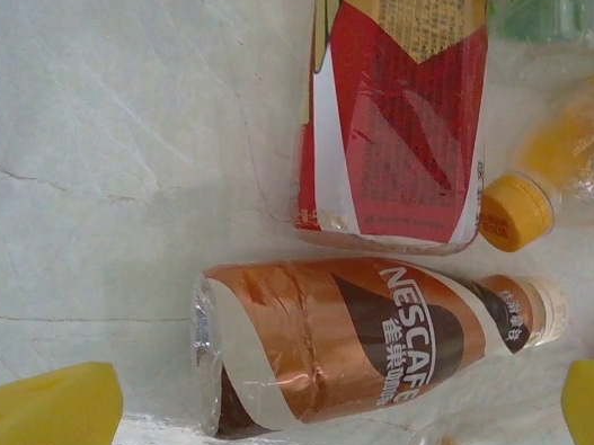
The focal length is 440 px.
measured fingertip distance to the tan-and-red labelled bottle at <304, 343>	4.4 cm
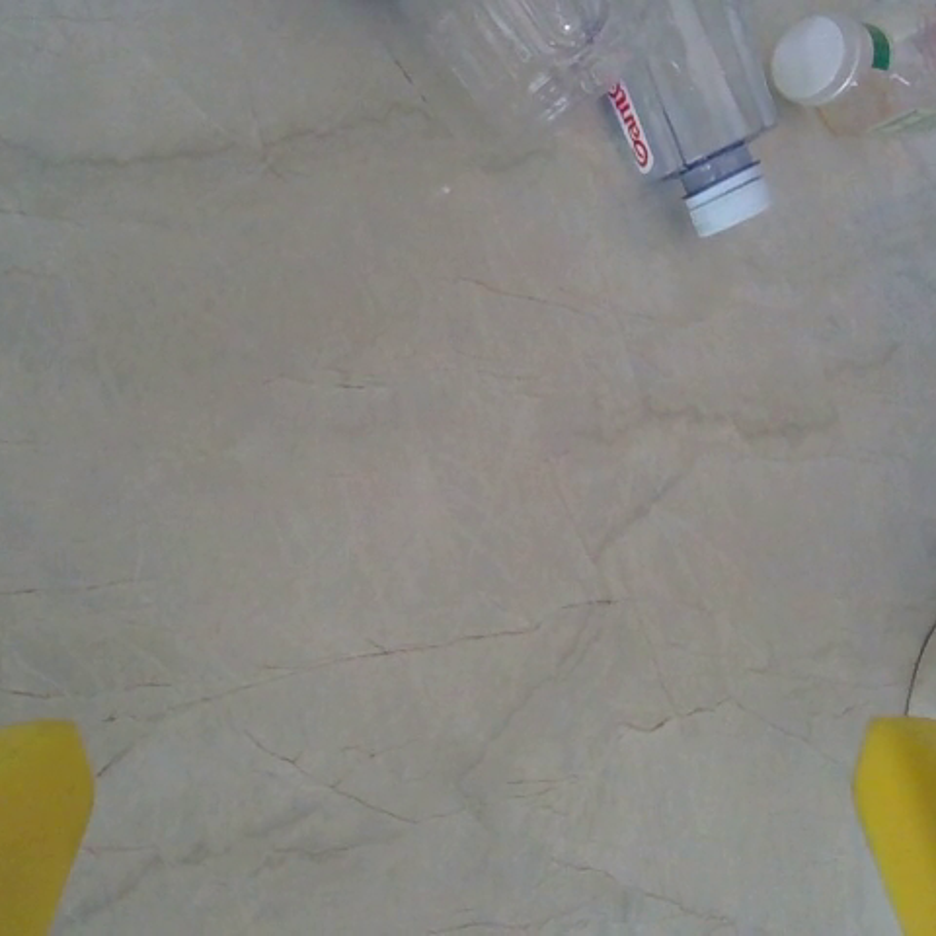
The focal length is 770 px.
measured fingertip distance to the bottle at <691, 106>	27.8 cm
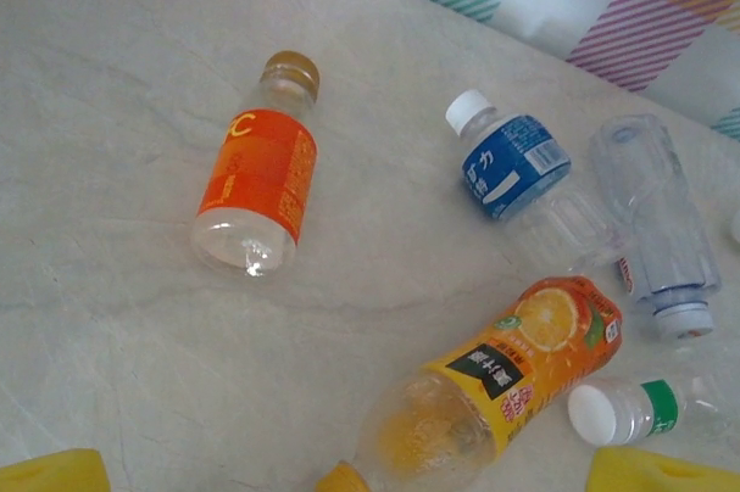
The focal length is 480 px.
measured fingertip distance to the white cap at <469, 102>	32.0 cm
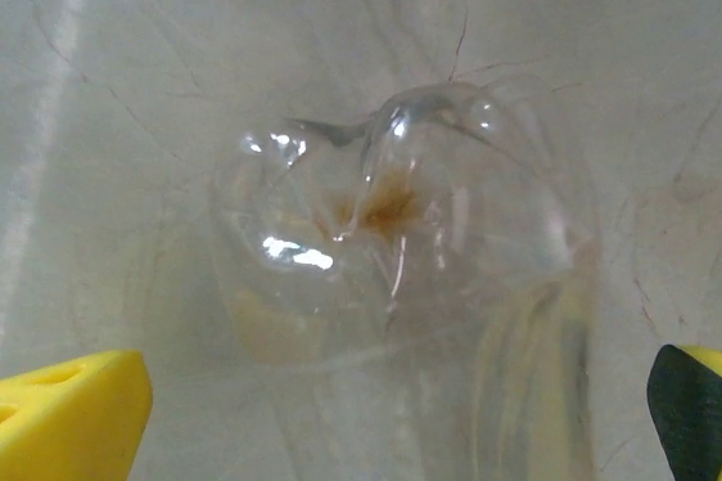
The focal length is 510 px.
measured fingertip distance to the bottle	3.2 cm
